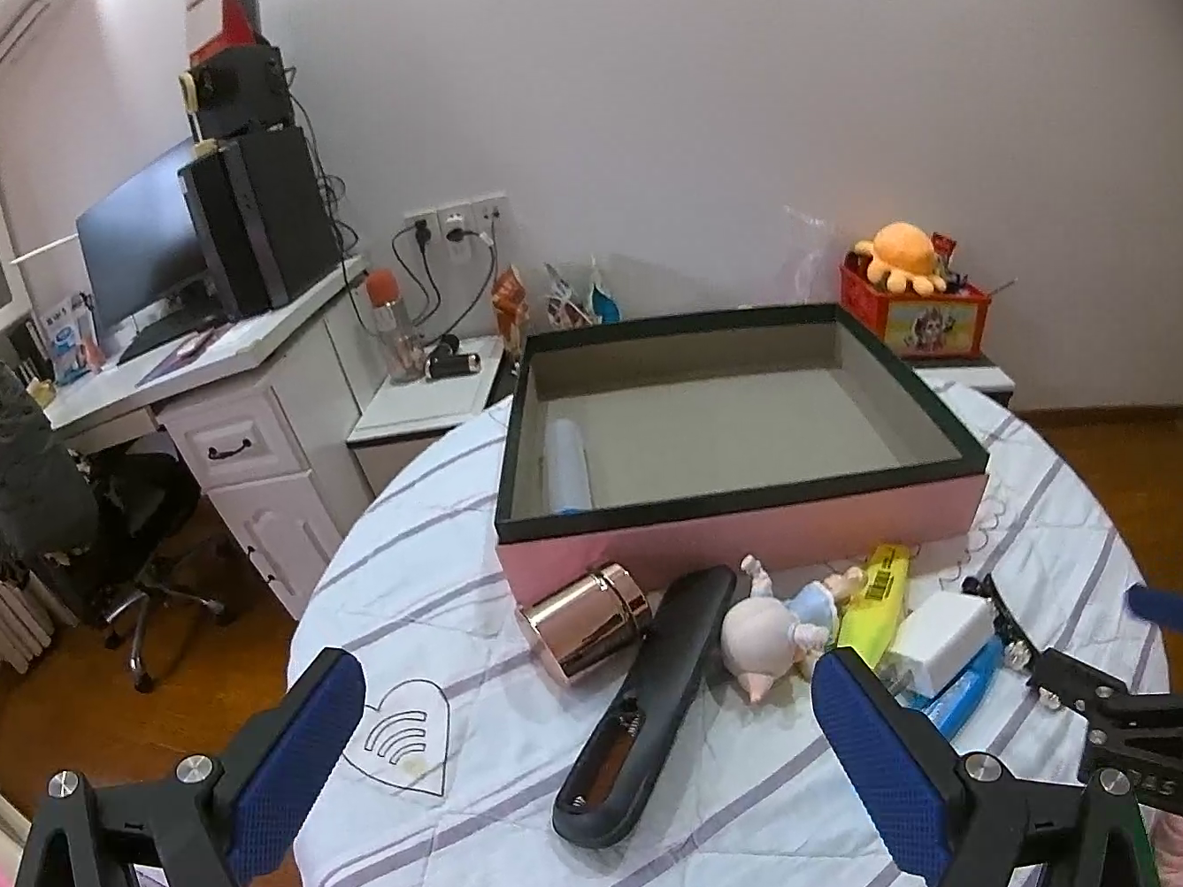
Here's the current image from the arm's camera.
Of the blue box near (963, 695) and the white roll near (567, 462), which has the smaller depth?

the blue box

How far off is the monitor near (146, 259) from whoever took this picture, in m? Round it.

approximately 0.95 m

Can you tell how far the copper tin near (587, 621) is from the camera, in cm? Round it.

approximately 24 cm

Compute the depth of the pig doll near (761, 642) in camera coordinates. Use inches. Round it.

approximately 9 in

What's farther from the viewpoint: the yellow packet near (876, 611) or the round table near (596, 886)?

the yellow packet

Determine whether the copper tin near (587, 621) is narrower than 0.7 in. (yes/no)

no

